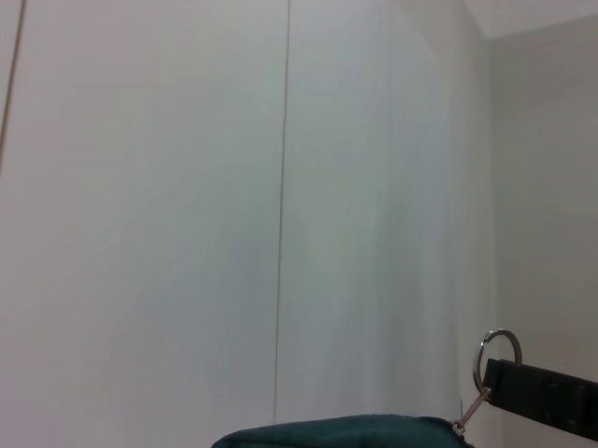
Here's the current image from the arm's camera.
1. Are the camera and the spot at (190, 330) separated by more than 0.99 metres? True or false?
False.
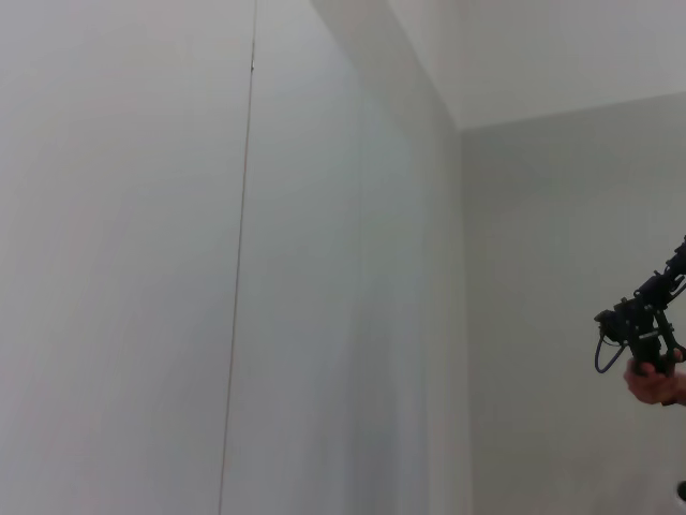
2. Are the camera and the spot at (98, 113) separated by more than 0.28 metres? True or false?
True.
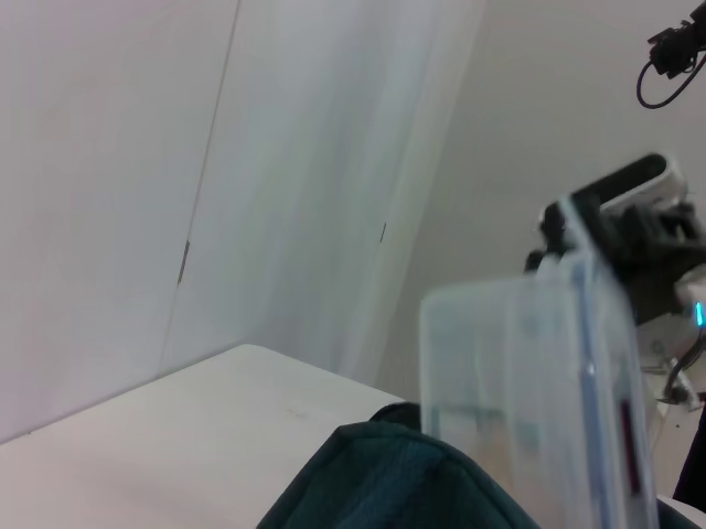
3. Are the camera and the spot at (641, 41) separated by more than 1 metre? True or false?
True.
